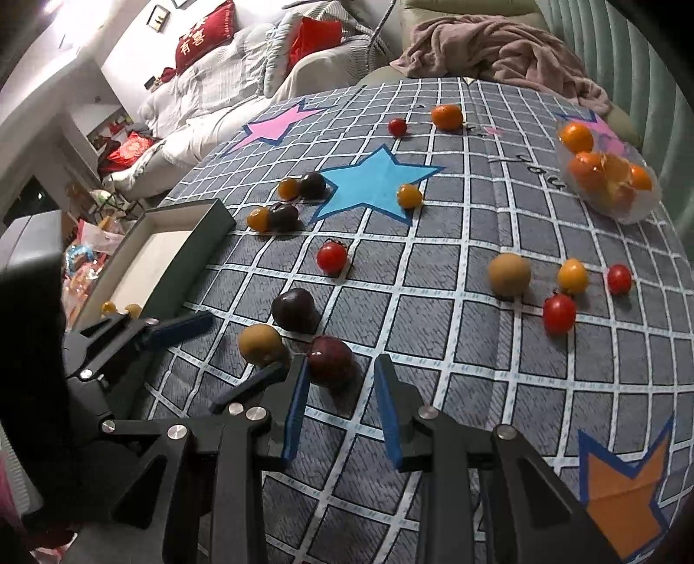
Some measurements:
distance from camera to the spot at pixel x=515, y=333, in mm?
127 mm.
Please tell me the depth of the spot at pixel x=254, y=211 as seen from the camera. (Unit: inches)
9 in.
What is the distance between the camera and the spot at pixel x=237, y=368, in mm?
168 mm.
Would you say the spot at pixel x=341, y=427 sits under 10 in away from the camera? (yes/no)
Yes.
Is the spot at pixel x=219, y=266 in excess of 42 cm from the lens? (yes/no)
No.
